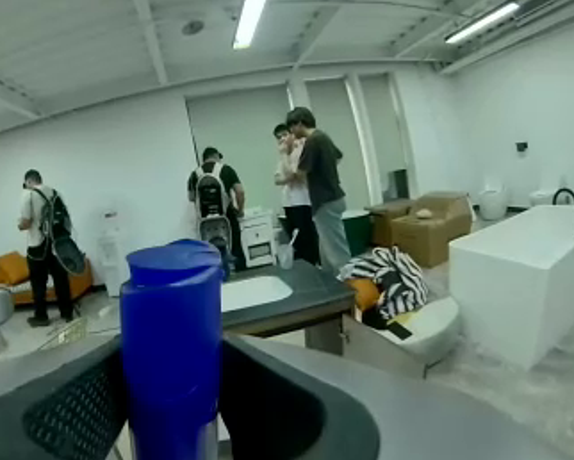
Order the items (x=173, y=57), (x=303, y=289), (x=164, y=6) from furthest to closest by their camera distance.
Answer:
(x=173, y=57)
(x=164, y=6)
(x=303, y=289)

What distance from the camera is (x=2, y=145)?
89.46 inches

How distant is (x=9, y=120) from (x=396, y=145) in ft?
19.347

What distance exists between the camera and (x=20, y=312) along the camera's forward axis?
207.2 cm

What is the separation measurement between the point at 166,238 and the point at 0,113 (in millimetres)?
3091

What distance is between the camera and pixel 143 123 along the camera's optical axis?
3058mm

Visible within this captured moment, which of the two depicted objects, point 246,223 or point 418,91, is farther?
point 418,91

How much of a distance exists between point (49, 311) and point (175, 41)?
3.452 metres

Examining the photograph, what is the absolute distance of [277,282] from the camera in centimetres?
114.5

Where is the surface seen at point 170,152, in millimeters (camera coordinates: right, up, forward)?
(-1505, 1048, 3244)

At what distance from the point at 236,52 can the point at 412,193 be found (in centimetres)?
340.1

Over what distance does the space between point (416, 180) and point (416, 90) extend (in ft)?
4.780

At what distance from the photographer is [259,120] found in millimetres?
3660

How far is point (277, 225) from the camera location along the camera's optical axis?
3498 mm

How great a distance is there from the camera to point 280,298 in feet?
3.231

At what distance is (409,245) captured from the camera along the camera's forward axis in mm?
3154

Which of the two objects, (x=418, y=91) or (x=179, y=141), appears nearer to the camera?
(x=179, y=141)

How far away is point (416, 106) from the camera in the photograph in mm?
4244

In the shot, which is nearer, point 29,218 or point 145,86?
point 29,218

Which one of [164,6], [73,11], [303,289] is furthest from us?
[164,6]

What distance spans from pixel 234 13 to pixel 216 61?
3.279ft

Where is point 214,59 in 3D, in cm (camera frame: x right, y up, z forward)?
(-78.9, 220.1, 300.6)

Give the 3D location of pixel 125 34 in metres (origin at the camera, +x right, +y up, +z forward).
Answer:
(-1.381, 1.896, 1.845)
